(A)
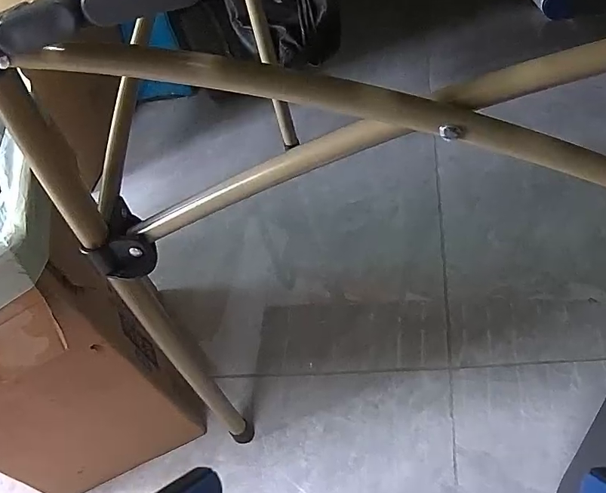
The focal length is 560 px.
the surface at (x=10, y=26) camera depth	0.122 m
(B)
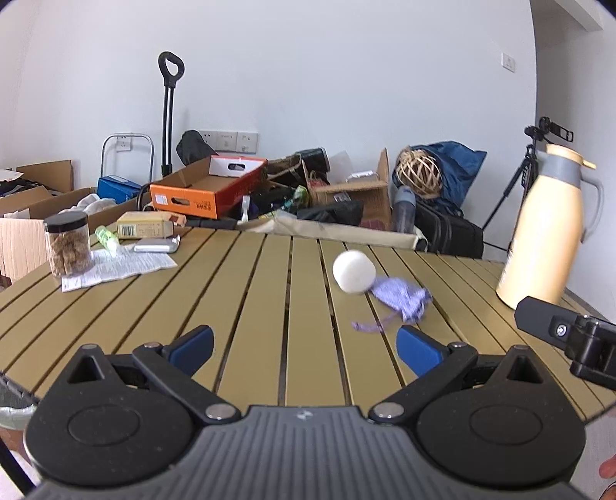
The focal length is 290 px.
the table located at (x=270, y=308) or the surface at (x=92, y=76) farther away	The surface at (x=92, y=76)
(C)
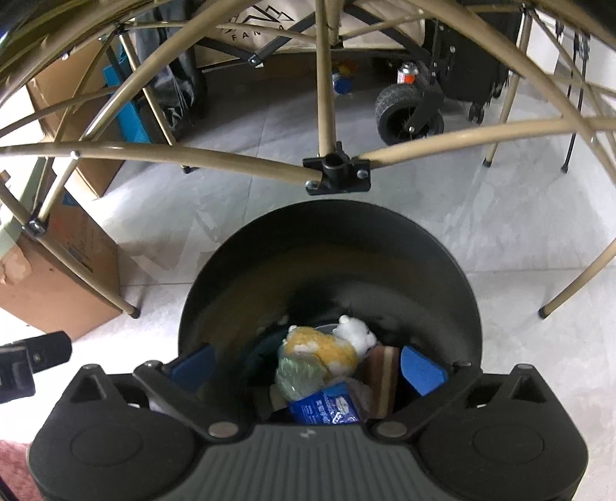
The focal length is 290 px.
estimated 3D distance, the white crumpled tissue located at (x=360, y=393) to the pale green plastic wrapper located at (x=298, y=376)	0.082 m
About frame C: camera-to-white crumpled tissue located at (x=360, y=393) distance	0.334 m
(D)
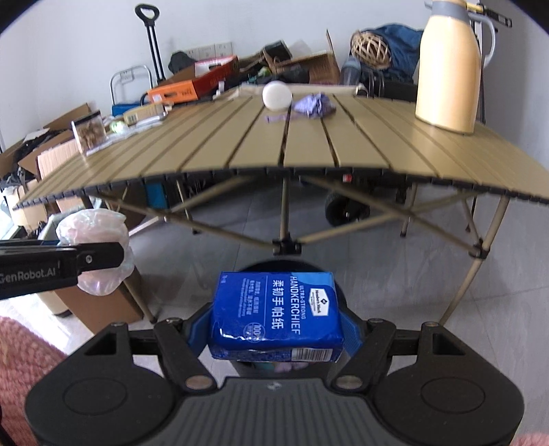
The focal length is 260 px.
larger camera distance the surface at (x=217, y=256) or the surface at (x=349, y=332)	The surface at (x=217, y=256)
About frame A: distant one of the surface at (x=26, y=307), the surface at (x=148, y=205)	The surface at (x=148, y=205)
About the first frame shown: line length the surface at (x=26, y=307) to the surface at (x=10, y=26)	0.269 m
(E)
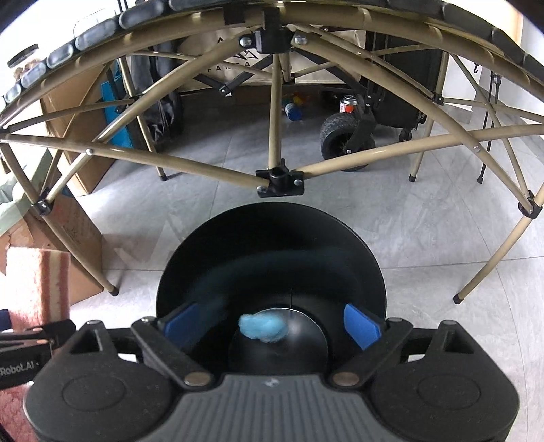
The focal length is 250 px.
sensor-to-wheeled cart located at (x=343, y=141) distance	0.696 m
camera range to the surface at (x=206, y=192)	0.732 m
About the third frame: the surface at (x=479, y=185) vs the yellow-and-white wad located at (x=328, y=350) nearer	The yellow-and-white wad located at (x=328, y=350)
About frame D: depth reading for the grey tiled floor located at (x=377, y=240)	0.905 m
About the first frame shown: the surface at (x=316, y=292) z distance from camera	0.667 m
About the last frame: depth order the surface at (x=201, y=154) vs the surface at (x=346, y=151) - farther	The surface at (x=201, y=154)
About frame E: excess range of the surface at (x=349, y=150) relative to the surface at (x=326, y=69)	0.136 m
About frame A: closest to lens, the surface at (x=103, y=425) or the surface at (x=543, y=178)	The surface at (x=103, y=425)
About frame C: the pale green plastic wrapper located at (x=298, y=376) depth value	0.350 m
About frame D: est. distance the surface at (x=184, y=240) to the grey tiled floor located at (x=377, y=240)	0.758 m
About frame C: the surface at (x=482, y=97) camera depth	0.644 m
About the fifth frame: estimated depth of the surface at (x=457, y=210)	0.645 m
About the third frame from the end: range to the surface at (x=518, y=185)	0.590 m
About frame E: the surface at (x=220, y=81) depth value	0.616 m
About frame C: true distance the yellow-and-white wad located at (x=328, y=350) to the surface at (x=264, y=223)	0.204 m
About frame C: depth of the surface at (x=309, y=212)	0.245 m
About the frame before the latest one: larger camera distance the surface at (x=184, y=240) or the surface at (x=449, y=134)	The surface at (x=184, y=240)
